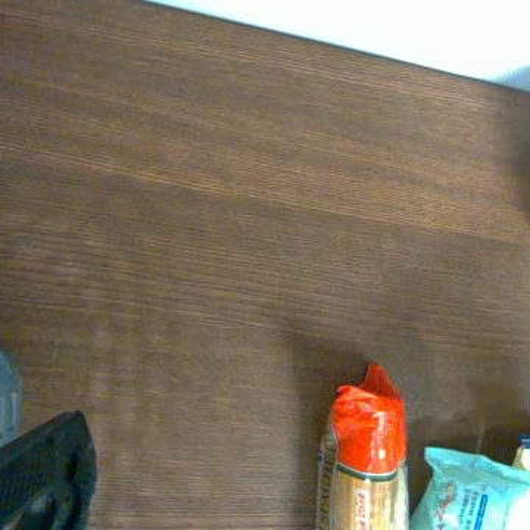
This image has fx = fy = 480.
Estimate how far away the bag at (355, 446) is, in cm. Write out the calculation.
Real size: about 6.1 cm
Edges: (321, 446), (405, 446)
Size in the image = 405 - 321 = 84 px
Distance from the camera = focal length * real size / size in the image = 480 * 6.1 / 84 = 34.9 cm
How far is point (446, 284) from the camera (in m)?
0.42
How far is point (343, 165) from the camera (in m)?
0.41
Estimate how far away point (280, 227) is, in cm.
39.7
